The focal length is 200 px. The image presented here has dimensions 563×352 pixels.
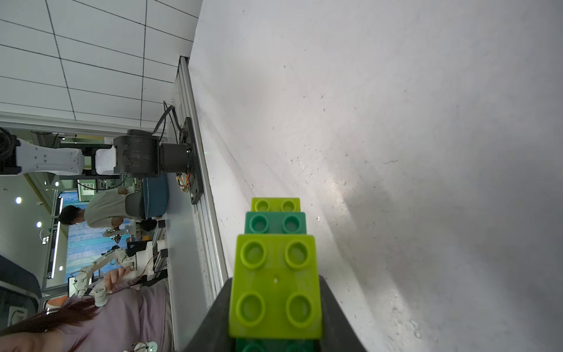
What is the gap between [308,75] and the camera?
0.571ft

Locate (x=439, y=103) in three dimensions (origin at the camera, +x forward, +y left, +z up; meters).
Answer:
(0.101, -0.085, 0.035)

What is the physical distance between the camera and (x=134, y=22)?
0.47 m

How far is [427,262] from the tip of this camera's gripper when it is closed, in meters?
0.08

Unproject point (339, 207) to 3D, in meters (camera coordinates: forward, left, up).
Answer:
(0.150, -0.050, -0.022)

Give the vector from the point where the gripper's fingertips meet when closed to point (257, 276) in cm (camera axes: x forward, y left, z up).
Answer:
(-1.8, 0.7, 1.4)

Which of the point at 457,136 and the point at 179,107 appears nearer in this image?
the point at 457,136

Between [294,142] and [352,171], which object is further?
[294,142]

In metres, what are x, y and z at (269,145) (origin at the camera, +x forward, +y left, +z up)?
(0.224, 0.005, 0.032)

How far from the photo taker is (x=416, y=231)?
11.0 centimetres

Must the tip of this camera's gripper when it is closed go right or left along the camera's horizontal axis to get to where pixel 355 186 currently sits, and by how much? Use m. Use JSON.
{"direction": "right", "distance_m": 0.057}

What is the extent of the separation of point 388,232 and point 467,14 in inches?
4.29

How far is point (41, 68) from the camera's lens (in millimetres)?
488

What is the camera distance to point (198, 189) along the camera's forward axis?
41.4 cm

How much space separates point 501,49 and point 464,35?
0.052ft

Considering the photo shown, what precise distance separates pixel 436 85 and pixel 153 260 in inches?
48.97

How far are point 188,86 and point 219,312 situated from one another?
565 millimetres

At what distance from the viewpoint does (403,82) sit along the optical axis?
0.374ft

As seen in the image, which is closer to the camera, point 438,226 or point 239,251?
point 239,251

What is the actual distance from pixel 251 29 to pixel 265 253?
0.884 ft

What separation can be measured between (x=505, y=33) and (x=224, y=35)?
0.34 metres

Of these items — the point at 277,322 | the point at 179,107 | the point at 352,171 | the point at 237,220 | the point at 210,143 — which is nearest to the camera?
the point at 277,322

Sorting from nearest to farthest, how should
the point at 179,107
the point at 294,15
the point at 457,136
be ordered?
the point at 457,136 → the point at 294,15 → the point at 179,107

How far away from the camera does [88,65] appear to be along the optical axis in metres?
0.52

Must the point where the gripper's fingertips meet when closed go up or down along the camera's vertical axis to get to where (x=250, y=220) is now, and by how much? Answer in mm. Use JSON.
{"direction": "up", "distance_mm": 30}

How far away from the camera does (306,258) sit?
0.264 feet

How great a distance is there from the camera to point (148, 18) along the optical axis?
0.47 m
